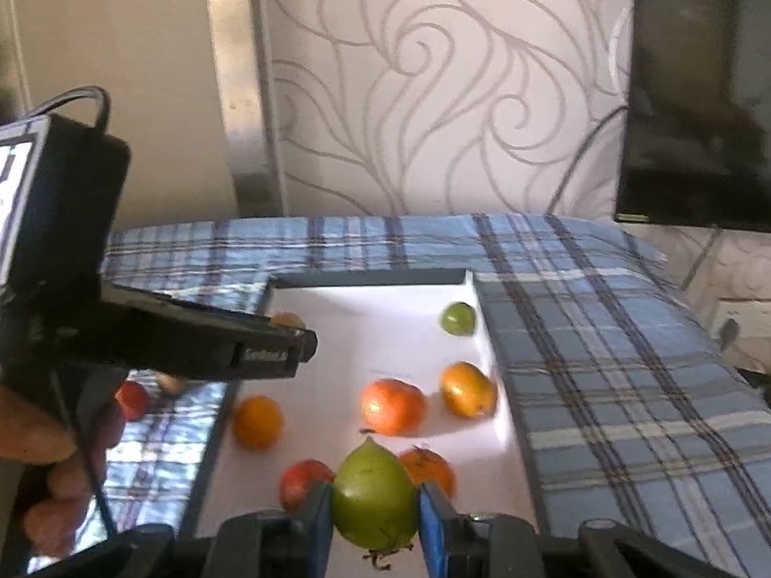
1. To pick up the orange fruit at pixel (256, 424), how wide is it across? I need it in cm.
I'd put it at 3.1 centimetres.
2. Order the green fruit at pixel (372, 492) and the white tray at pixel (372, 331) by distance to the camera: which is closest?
I'd say the green fruit.
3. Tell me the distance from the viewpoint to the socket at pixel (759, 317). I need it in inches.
Depth: 32.3 inches.
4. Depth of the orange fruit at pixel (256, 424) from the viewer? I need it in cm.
31.8 centimetres.
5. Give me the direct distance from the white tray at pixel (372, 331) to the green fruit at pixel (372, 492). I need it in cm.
The distance is about 31.2 centimetres.
